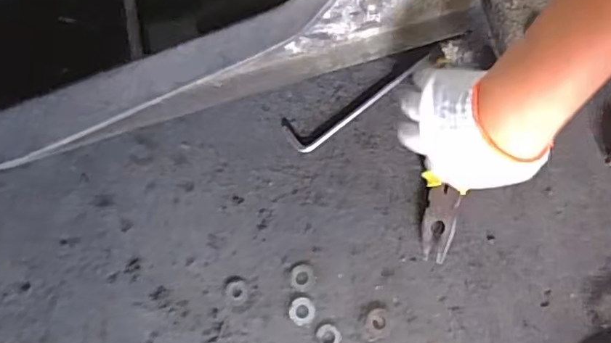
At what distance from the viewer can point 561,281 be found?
1.680 ft

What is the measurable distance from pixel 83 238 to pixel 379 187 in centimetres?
28.5

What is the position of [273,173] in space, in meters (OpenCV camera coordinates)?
(-0.027, 0.000, 0.597)

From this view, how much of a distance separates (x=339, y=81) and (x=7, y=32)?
1.176 ft

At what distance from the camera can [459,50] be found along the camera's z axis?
1.882 feet

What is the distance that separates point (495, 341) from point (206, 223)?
0.963 ft

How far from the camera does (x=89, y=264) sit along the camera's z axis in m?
0.617

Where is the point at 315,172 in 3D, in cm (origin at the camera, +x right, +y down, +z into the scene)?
(1.4, -0.1, 58.7)

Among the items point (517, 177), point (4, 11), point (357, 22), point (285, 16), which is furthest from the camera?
point (4, 11)

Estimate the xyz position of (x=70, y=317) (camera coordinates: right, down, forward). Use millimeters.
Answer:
(-204, 127, 611)

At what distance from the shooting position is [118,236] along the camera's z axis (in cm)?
61.5

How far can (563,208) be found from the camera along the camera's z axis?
1.708ft

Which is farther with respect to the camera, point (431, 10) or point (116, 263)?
point (116, 263)

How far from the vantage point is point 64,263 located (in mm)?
624

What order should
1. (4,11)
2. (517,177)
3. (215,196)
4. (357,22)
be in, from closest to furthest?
(517,177) < (357,22) < (215,196) < (4,11)

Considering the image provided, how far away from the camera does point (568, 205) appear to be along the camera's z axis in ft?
1.706

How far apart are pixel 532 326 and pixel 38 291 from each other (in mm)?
459

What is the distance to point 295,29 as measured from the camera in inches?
18.68

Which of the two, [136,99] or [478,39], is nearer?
[136,99]

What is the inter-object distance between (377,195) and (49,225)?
1.043 feet

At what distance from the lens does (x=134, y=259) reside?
0.607 m

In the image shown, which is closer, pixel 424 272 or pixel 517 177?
pixel 517 177

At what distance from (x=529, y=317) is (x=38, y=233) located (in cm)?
47.3
